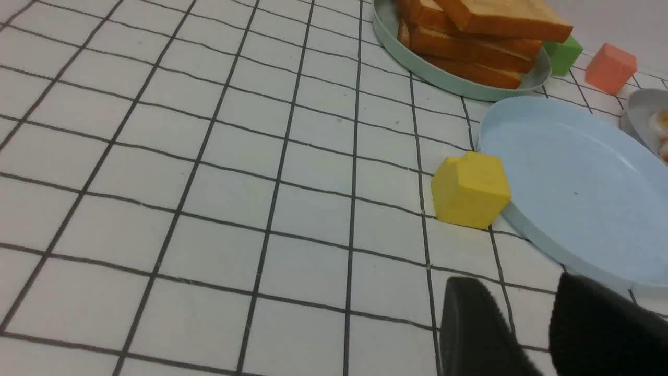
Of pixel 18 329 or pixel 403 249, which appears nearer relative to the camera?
pixel 18 329

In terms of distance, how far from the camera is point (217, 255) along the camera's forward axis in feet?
0.771

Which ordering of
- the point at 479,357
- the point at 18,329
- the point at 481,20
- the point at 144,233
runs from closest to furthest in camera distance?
1. the point at 479,357
2. the point at 18,329
3. the point at 144,233
4. the point at 481,20

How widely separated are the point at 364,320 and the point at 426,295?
0.041 m

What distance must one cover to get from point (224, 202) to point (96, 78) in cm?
12.2

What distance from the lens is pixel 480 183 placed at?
0.916 ft

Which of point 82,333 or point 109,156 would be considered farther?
point 109,156

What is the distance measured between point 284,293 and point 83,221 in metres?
0.102

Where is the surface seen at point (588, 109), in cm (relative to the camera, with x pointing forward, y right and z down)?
(46.2, 24.5, -8.2)

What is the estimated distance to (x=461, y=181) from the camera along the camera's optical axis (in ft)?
0.903

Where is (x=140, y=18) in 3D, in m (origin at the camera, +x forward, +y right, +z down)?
(0.350, -0.146, -0.130)

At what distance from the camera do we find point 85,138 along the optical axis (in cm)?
26.1

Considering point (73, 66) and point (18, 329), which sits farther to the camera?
point (73, 66)

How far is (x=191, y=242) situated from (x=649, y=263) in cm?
30.1

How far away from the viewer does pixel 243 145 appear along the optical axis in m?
0.292

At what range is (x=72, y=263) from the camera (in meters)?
0.212

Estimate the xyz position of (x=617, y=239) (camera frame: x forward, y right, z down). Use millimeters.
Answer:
(332, 197, 32)

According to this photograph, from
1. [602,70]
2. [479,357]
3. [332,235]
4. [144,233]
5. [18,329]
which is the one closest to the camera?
[479,357]

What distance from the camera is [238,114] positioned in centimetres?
31.0

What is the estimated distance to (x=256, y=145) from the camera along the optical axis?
0.969 feet

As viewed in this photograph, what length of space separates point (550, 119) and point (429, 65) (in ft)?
0.385

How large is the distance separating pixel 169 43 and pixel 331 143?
14.0 centimetres

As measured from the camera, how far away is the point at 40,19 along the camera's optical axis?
1.044 ft
